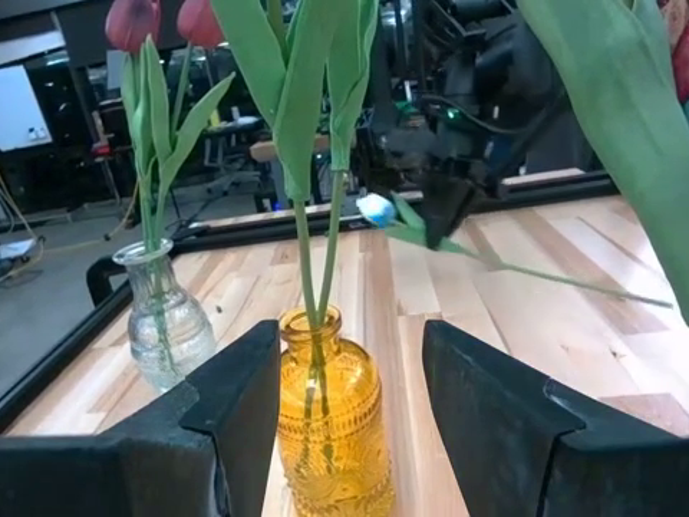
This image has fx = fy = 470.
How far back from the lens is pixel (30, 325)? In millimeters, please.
About 2664 mm
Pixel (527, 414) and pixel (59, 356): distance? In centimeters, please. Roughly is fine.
About 54 cm
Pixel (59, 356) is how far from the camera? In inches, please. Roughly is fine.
About 19 in
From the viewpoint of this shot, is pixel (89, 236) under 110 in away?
No
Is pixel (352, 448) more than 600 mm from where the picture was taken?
No
